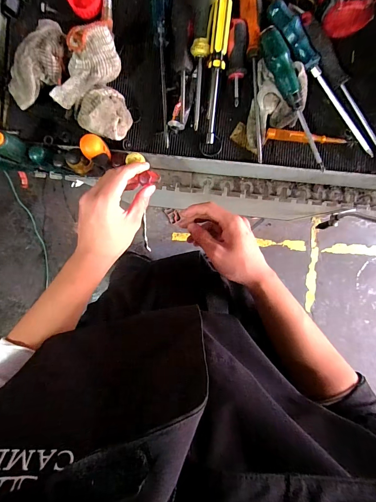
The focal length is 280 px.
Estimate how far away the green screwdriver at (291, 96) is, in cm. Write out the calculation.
Opposite edges: (260, 38), (323, 167)
True size parallel to the image plane ≈ 19.3 cm
Apparent size = √((323 − 260)² + (167 − 38)²) = 144 px
Depth = focal length × true size / apparent size = 280 × 19.3 / 144 = 37.5 cm
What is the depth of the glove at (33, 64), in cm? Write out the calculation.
Opposite edges: (40, 19), (28, 108)
True size parallel to the image plane ≈ 12.0 cm
Apparent size = √((40 − 28)² + (108 − 19)²) = 90 px
Depth = focal length × true size / apparent size = 280 × 12.0 / 90 = 37.3 cm
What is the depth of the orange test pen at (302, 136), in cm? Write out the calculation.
Opposite edges: (266, 134), (347, 141)
True size parallel to the image plane ≈ 11.6 cm
Apparent size = √((347 − 266)² + (141 − 134)²) = 81 px
Depth = focal length × true size / apparent size = 280 × 11.6 / 81 = 40.1 cm
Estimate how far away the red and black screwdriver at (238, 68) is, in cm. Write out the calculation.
Opposite edges: (237, 18), (236, 107)
True size parallel to the image plane ≈ 12.6 cm
Apparent size = √((237 − 236)² + (107 − 18)²) = 89 px
Depth = focal length × true size / apparent size = 280 × 12.6 / 89 = 39.6 cm
